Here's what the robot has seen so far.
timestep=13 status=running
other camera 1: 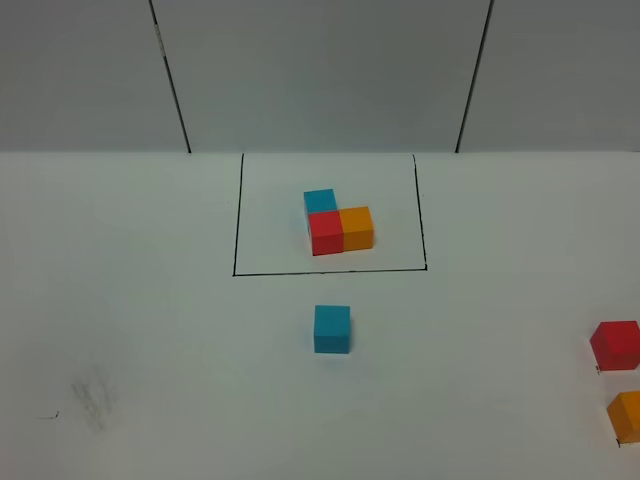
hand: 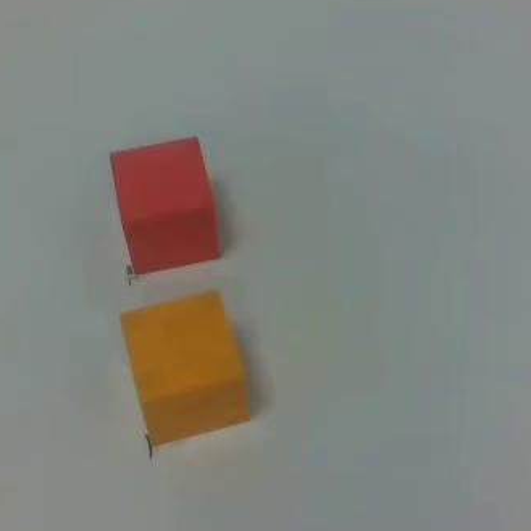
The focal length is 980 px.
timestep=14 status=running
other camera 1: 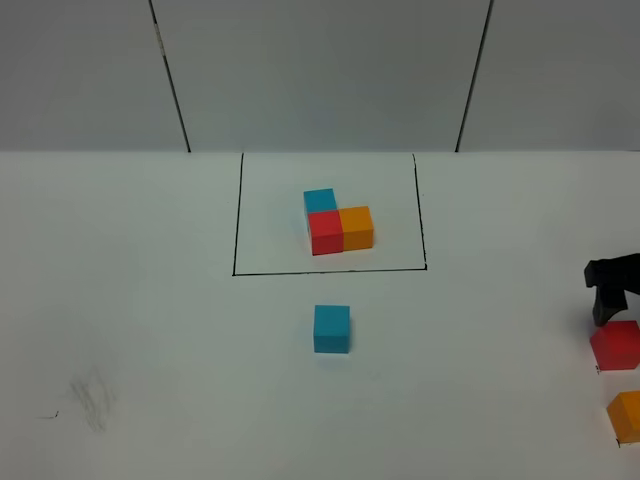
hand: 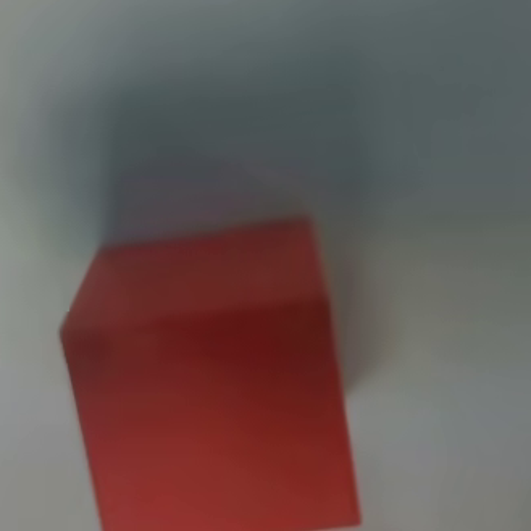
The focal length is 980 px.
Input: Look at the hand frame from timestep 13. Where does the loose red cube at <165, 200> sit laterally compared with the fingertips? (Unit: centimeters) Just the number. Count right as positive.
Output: -2.0
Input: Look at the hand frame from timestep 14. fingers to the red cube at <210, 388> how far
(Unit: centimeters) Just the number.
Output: 3.1
